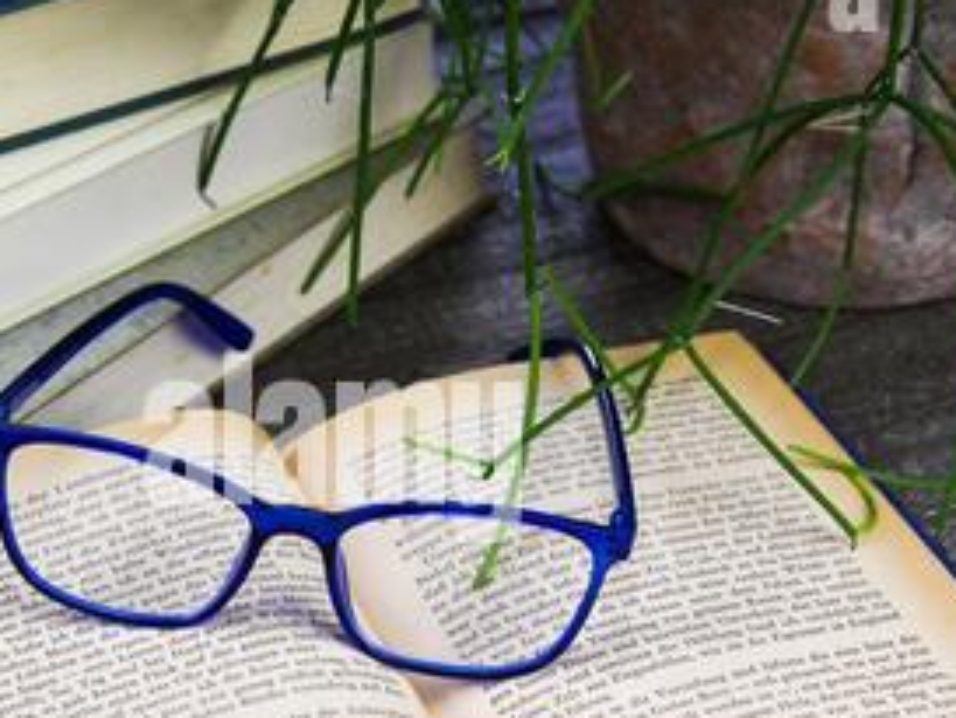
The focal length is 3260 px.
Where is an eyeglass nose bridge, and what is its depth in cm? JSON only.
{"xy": [295, 523], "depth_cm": 67.6}
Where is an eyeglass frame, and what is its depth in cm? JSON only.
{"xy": [278, 513], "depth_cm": 67.7}
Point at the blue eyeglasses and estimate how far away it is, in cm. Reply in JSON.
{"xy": [222, 530], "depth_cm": 69.6}
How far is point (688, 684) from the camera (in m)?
0.654
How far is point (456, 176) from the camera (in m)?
0.828
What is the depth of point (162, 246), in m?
0.779
